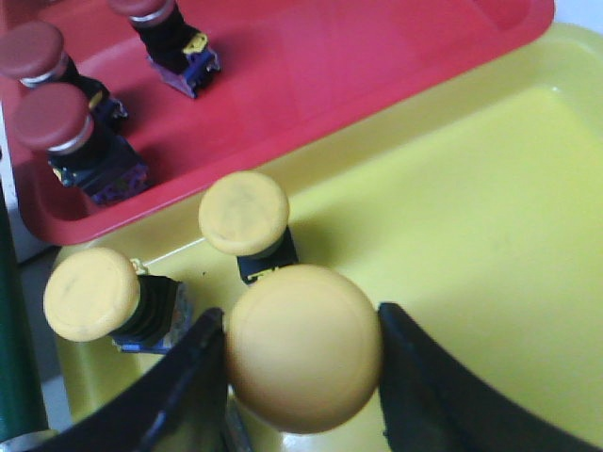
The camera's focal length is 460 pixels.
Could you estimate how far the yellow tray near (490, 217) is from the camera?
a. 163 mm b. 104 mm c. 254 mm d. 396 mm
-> c
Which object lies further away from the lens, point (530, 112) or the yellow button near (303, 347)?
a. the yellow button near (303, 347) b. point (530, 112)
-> b
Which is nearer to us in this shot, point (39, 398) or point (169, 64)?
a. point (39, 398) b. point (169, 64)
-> a
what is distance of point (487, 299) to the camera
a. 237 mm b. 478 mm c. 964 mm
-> a
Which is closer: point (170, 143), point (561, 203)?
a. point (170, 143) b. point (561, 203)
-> b
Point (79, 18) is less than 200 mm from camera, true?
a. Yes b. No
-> b
